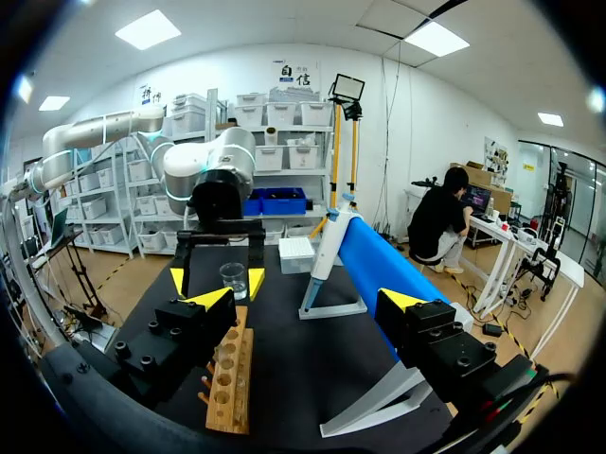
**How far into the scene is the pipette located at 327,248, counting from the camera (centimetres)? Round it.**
Estimated at 30cm.

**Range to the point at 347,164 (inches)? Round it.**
It's about 92in away.

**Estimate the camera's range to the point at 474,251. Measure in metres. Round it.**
It's roughly 2.14m from the lens.

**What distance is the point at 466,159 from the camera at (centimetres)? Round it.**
It's 253cm away.

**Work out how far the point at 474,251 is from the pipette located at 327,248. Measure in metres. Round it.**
That's roughly 3.08m.

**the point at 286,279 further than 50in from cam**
no

